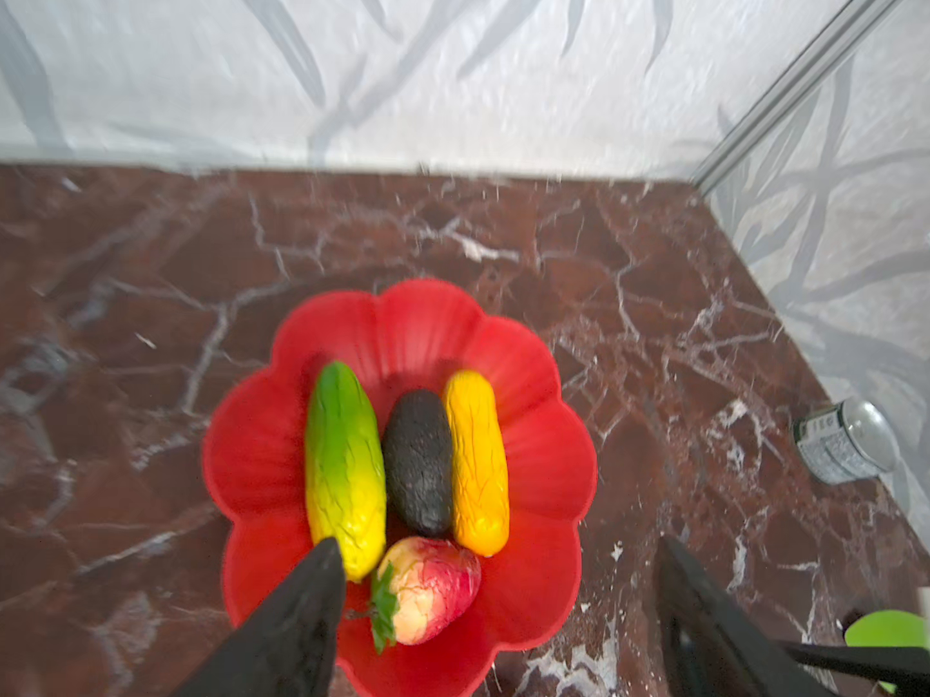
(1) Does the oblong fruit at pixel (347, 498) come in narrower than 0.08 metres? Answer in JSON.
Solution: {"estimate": true}
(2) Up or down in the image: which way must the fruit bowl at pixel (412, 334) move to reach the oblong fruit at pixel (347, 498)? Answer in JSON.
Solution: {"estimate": "down"}
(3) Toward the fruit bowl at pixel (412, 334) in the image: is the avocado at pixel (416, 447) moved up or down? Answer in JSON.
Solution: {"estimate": "up"}
